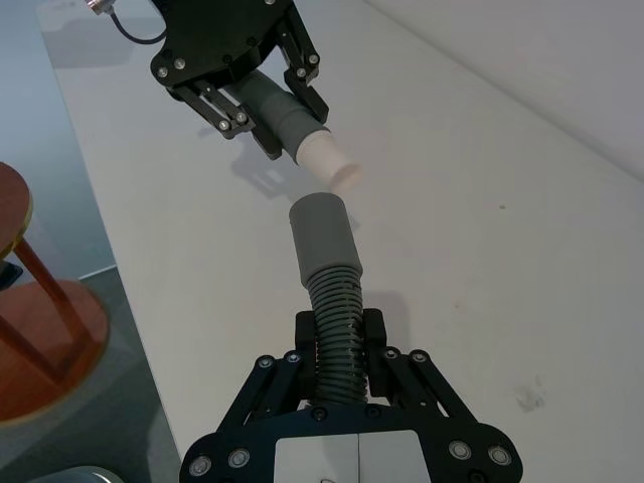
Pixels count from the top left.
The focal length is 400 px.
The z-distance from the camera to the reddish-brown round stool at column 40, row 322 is 40.6 inches.
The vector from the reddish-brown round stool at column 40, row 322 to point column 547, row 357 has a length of 46.5 inches.
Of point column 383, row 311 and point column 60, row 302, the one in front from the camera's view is point column 383, row 311.
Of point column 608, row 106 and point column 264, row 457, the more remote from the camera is point column 608, row 106.
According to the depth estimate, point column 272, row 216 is 14.0 inches from the camera.
